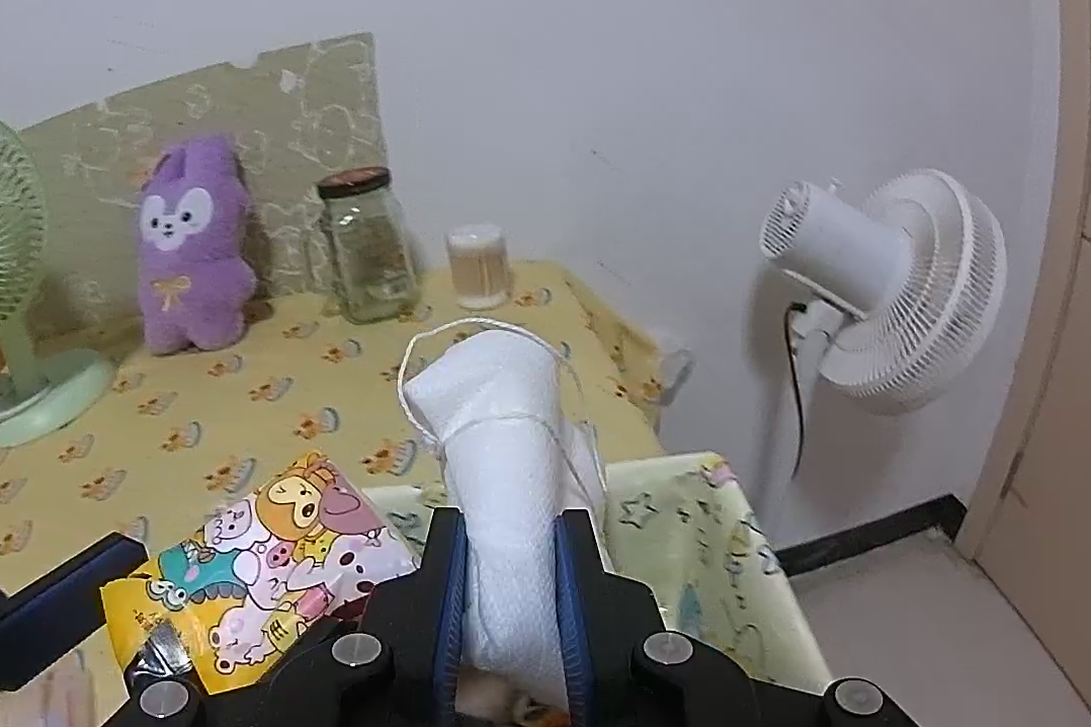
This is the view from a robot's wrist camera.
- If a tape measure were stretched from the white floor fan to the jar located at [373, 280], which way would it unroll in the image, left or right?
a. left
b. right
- a.
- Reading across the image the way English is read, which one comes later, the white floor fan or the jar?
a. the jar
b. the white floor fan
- b.
